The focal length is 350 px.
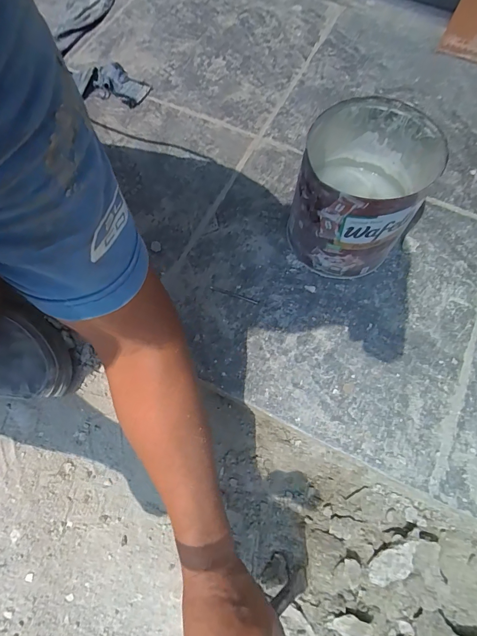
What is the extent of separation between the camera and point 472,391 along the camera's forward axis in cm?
43.5

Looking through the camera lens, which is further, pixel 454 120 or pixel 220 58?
pixel 220 58

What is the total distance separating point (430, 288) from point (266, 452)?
1.032ft

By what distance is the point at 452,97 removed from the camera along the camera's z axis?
61.4 cm

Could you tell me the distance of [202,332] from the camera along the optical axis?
1.518 ft

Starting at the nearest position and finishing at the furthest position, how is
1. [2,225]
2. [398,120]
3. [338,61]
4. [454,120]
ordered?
[2,225]
[398,120]
[454,120]
[338,61]

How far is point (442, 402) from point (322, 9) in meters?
0.779

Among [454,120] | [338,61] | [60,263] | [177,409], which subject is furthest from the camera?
[338,61]

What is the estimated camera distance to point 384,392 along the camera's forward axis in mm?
436

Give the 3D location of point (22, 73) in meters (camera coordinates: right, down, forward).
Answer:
(-0.091, -0.103, 0.149)

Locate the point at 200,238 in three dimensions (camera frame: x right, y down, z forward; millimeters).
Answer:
(-55, -117, 518)

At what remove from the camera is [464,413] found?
1.395ft

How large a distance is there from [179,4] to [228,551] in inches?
38.64

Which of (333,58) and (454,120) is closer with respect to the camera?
(454,120)

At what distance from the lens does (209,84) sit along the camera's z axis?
2.111 feet

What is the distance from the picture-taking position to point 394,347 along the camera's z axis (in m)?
0.455

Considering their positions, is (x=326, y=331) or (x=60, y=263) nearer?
(x=60, y=263)

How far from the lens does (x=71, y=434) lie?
1.574 feet

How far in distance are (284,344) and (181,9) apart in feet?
2.480

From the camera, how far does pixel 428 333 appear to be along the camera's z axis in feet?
1.521

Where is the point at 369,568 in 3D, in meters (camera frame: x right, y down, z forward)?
(0.162, 0.310, 0.437)

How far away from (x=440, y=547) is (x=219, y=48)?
2.925 feet

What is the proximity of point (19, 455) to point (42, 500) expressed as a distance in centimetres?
6.8
